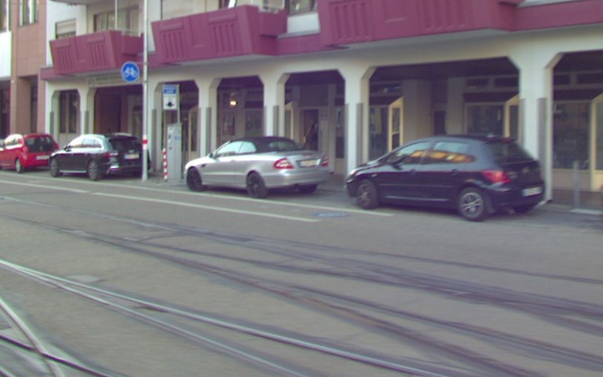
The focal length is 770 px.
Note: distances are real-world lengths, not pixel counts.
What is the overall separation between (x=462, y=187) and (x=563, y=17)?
12.1ft

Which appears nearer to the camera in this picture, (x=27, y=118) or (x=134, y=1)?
(x=134, y=1)

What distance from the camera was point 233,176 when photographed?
18601 mm

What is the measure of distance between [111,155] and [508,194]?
553 inches

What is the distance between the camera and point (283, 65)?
20830 millimetres

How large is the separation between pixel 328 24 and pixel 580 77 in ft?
21.5

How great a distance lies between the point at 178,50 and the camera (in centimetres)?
2235

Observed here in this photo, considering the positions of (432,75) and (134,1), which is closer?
(432,75)

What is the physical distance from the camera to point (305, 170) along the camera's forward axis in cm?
1763

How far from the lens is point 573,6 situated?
554 inches

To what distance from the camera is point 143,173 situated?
23539mm

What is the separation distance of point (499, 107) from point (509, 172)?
6953 millimetres

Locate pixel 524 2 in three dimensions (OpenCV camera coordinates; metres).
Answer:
(4.34, -3.52, 14.75)

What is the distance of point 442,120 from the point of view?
75.0 ft

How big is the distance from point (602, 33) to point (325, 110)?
481 inches

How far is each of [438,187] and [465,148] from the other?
1.36 meters

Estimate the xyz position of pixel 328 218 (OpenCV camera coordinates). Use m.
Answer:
(0.48, 0.51, 13.72)

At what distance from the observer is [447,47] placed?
1680 centimetres

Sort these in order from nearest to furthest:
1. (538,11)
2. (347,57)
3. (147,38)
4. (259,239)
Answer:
(259,239)
(538,11)
(347,57)
(147,38)

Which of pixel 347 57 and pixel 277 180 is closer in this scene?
pixel 277 180

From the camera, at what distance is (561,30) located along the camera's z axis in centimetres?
1480

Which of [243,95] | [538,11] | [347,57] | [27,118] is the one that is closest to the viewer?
[538,11]

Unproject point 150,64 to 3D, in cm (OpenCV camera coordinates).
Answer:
(-499, -397, 2496)
